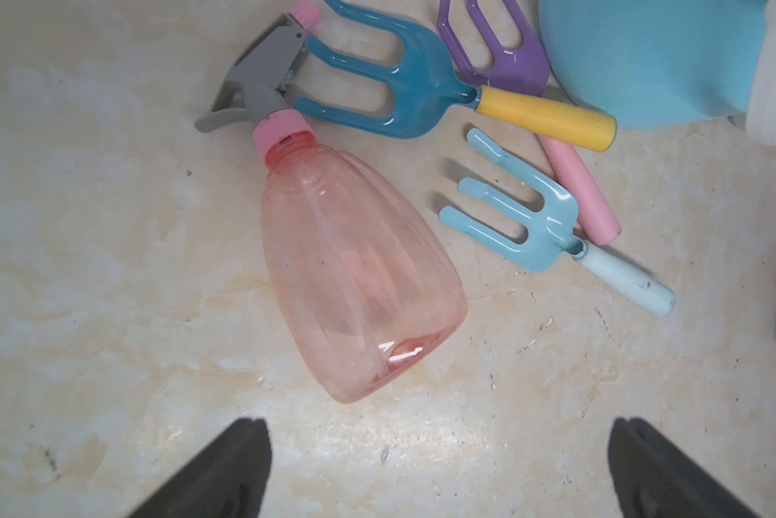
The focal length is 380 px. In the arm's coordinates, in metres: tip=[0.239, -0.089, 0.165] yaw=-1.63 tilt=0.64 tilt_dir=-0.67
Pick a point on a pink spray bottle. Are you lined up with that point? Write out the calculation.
Pink spray bottle: pixel (360, 267)
Spot straight below the gripper: (359, 344)
Offset right in the picture ≈ 0.001 m
Offset up in the picture ≈ 0.030 m
Picture right, in the arm's axes = (cos(yaw), sin(yaw)) = (cos(-1.63), sin(-1.63)) = (-0.059, -0.998)
Picture up, in the arm's axes = (-sin(yaw), cos(yaw)) = (0.998, -0.059)
Move = offset right × picture right + offset up × picture up = 0.001 × (-0.059, -0.998) + 0.030 × (0.998, -0.059) = (0.030, -0.003) m
New position = tip + move = (0.239, -0.089) + (0.030, -0.003) = (0.269, -0.092) m
Distance to move = √(0.030² + (-0.003)²) = 0.030 m
Lined up (within 0.02 m)? 0.030 ≥ 0.02, so no
